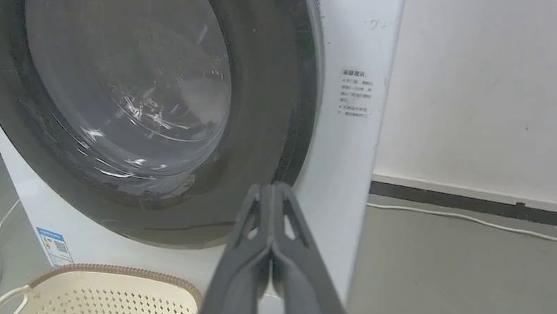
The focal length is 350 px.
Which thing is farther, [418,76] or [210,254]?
[418,76]

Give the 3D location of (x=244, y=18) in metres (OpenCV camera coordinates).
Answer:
(-0.030, -0.122, 0.311)

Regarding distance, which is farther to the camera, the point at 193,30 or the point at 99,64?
the point at 99,64

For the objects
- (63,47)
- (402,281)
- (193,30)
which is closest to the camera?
(193,30)

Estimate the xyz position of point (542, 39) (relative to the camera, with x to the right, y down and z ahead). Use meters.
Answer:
(0.539, -0.240, 0.722)

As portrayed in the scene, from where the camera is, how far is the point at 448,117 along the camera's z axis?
33.27 inches

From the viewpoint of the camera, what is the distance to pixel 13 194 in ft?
3.226

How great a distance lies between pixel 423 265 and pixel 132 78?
2.277 feet

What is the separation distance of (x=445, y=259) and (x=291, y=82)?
26.28 inches

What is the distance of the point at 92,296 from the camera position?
0.564 meters

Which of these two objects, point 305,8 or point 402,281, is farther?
point 402,281

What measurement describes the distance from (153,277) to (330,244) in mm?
294

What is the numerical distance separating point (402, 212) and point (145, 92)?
0.724m

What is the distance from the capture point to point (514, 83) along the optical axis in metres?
0.772

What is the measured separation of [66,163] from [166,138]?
5.84 inches

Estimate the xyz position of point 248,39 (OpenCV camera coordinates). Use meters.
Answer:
(-0.028, -0.106, 0.319)

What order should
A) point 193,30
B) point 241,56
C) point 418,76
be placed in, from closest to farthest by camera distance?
1. point 241,56
2. point 193,30
3. point 418,76

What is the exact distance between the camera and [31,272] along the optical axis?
71.6cm

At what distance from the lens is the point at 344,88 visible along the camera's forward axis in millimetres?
342

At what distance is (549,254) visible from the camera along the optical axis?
2.609 feet

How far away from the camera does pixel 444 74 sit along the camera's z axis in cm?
80.6

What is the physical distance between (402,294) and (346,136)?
48.4 cm

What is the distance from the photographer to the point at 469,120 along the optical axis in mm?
833
